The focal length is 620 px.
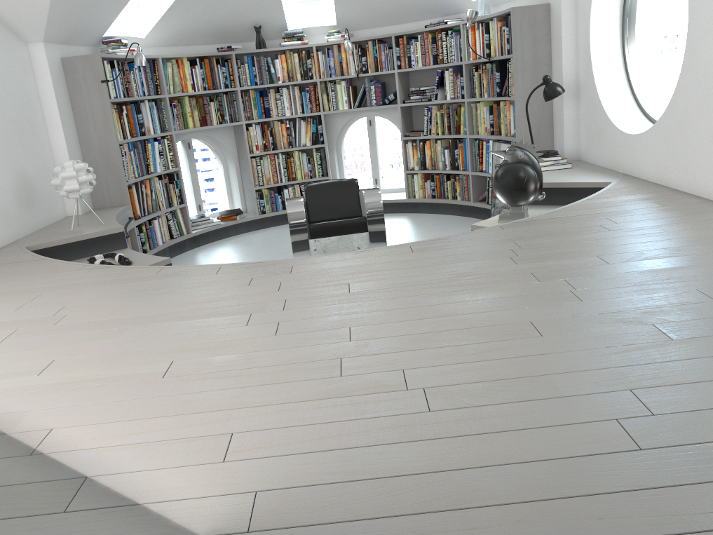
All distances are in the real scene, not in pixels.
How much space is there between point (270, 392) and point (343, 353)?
0.31 metres

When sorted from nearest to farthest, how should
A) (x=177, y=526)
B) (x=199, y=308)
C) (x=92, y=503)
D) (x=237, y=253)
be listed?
1. (x=177, y=526)
2. (x=92, y=503)
3. (x=199, y=308)
4. (x=237, y=253)

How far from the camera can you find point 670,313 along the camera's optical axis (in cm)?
209

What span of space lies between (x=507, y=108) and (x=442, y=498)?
5217 mm

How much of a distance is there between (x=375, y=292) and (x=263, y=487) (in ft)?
4.29

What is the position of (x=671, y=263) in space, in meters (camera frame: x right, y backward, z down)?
(1.30, -2.56, -0.01)

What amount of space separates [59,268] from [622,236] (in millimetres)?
3119

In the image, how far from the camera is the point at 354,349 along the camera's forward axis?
82.1 inches

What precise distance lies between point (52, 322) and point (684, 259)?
2.71 meters

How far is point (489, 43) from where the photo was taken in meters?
6.02

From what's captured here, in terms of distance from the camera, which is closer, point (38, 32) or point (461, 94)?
point (38, 32)

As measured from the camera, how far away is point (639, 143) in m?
4.33

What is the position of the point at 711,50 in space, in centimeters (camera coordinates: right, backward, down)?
(194, -336, -118)

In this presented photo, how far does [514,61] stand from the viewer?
18.1 ft

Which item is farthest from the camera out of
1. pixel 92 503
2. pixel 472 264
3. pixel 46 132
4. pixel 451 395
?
pixel 46 132

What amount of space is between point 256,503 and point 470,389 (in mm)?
676

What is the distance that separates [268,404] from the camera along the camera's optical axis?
70.2 inches

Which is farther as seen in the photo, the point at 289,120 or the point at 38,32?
the point at 289,120

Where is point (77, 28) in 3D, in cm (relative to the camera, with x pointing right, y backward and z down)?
(-245, -539, -210)

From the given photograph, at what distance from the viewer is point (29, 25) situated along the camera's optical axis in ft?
16.0

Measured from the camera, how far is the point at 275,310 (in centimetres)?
254

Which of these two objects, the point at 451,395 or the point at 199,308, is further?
the point at 199,308

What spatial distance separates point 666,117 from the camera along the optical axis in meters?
3.93
